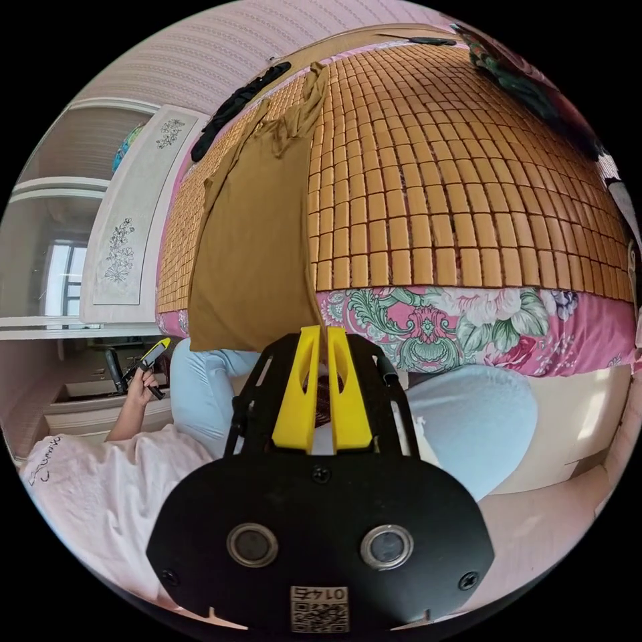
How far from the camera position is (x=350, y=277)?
0.24 meters

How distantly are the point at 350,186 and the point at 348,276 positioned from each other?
14.0 centimetres

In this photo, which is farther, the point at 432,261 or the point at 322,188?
the point at 322,188

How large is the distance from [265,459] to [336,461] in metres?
0.02

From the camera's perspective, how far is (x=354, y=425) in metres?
0.06

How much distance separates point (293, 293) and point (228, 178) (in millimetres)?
392

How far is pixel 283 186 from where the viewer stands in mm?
282

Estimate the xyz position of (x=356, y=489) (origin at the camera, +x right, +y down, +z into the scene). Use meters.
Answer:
(0.010, 0.044, 0.039)

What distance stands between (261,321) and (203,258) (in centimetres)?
26.3

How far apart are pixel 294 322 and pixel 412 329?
168 mm

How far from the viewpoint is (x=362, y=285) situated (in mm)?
234

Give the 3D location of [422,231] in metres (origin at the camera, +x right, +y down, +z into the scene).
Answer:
(0.119, -0.112, 0.185)

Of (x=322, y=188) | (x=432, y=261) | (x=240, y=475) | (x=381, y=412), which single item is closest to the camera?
(x=240, y=475)

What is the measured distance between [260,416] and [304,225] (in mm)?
283

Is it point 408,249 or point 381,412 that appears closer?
point 381,412

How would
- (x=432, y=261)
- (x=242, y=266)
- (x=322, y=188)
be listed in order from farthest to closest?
1. (x=242, y=266)
2. (x=322, y=188)
3. (x=432, y=261)

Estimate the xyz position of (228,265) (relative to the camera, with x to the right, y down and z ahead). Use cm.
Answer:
(-19.4, -12.7, 34.9)

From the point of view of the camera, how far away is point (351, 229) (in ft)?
0.76

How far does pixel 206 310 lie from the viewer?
0.38 metres

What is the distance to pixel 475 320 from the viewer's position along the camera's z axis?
6.69 inches

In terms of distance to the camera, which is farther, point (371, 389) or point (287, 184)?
point (287, 184)

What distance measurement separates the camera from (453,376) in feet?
0.63

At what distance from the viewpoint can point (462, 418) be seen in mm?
152
